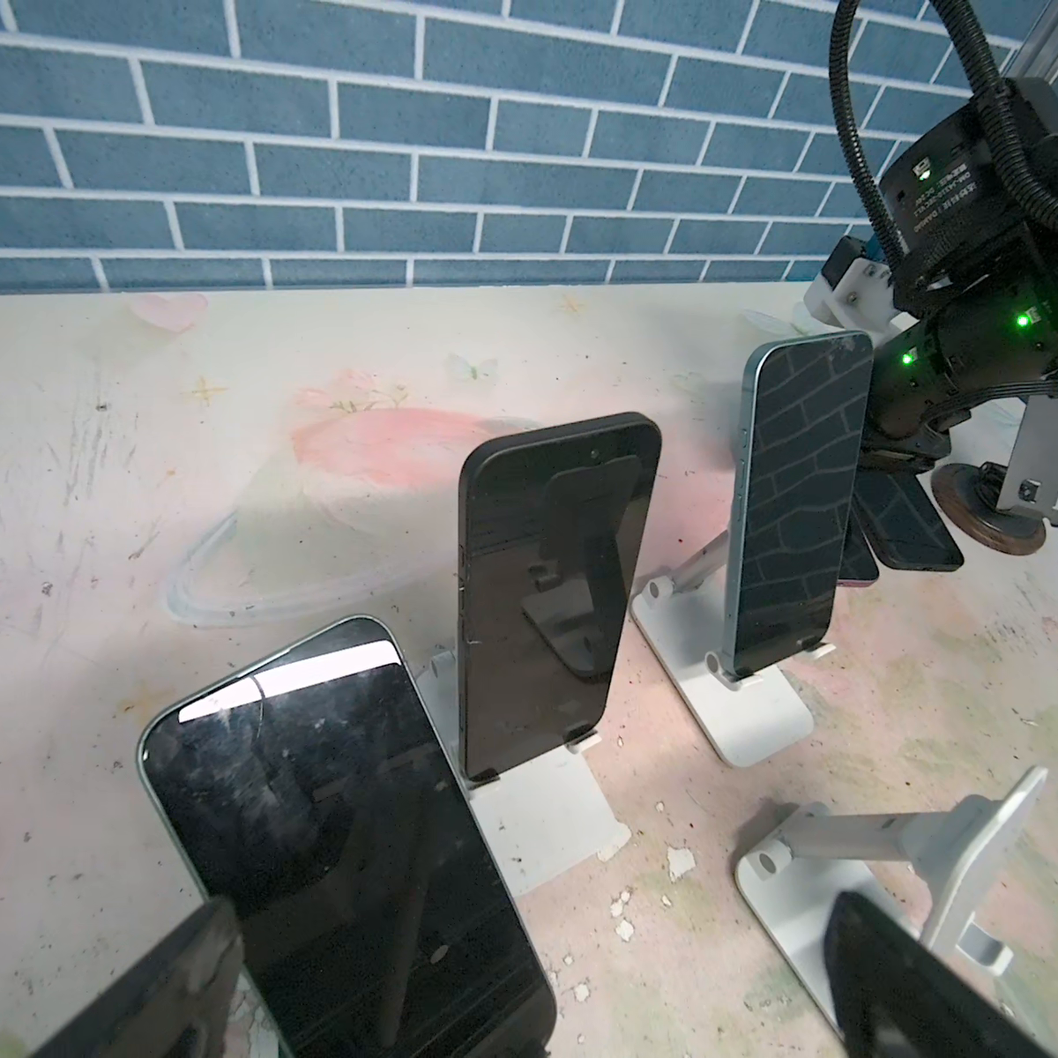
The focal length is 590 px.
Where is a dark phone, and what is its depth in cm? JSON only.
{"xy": [806, 380], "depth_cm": 24.9}
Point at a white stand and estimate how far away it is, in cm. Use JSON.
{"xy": [817, 853], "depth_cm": 26.8}
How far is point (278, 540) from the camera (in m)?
0.353
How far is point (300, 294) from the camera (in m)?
0.493
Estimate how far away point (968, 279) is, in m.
0.299
